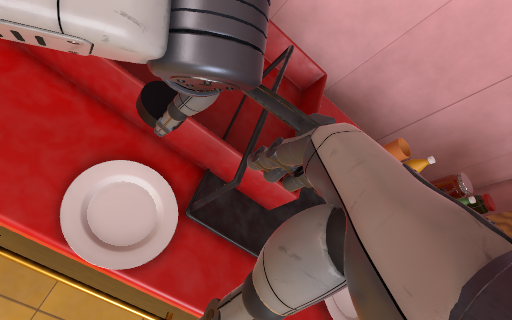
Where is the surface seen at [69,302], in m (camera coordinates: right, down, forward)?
(-0.767, 0.586, 1.217)

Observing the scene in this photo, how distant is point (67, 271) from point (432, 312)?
115.2 cm

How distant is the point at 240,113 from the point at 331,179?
2.624ft

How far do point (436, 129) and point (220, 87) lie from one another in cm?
190.2

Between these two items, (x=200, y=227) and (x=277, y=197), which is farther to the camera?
(x=277, y=197)

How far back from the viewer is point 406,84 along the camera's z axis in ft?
5.15

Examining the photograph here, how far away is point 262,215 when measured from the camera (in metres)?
0.80

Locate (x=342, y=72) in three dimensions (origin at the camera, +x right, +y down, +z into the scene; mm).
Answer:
(475, -480, 1623)

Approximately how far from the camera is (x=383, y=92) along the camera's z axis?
164.3 cm

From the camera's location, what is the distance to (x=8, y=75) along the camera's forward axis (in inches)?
22.65

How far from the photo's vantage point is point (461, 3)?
1.24 meters

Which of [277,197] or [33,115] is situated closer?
[33,115]

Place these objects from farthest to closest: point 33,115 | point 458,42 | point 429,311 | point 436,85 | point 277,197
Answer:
1. point 436,85
2. point 458,42
3. point 277,197
4. point 33,115
5. point 429,311

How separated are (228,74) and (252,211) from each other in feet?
2.21

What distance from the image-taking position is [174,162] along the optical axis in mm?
716

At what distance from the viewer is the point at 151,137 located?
705mm

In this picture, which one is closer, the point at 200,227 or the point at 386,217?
the point at 386,217

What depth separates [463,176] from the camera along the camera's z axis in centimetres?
126.1

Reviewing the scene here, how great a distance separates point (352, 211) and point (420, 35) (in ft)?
5.22

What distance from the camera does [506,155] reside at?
5.644 ft

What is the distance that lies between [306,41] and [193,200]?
119.4 centimetres

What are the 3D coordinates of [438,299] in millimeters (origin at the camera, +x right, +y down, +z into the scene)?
(39, 30, 63)

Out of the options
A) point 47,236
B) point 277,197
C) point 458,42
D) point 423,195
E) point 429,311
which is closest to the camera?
point 429,311
